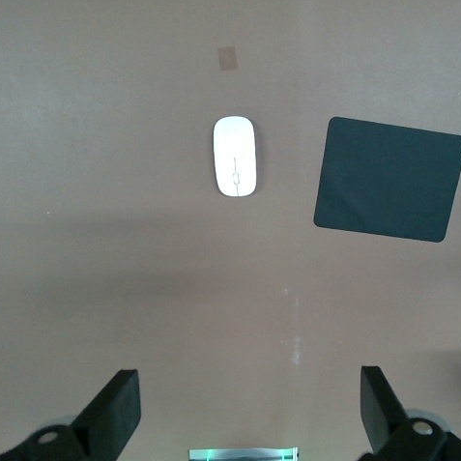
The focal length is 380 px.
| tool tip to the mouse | 42 cm |
